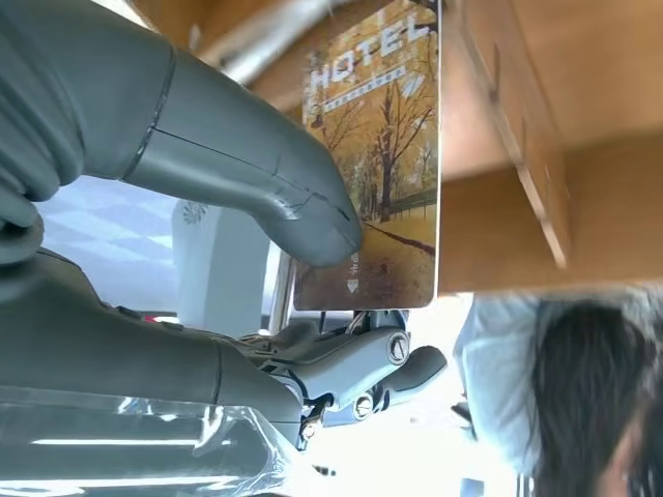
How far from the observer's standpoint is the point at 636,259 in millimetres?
160

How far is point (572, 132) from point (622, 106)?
1.9cm

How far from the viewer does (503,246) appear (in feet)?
0.617

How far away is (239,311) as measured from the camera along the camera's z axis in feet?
3.716

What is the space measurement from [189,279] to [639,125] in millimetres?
1079

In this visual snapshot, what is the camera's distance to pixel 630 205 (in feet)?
0.548

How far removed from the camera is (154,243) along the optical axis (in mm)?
3111

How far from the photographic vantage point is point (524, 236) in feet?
0.606

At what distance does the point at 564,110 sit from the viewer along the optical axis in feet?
0.559

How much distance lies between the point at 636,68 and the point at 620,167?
39 mm

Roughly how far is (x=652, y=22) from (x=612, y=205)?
6.5 cm

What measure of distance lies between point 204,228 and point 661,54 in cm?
109.4

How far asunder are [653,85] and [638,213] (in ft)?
0.152

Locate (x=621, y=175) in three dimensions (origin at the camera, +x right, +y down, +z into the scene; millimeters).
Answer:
(116, -29, 173)

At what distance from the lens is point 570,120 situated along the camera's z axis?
17.3 cm

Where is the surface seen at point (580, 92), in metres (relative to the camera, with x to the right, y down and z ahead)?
(0.094, -0.059, 0.164)

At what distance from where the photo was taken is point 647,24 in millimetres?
140

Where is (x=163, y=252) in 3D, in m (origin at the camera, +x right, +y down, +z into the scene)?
(-1.163, 0.027, 3.140)
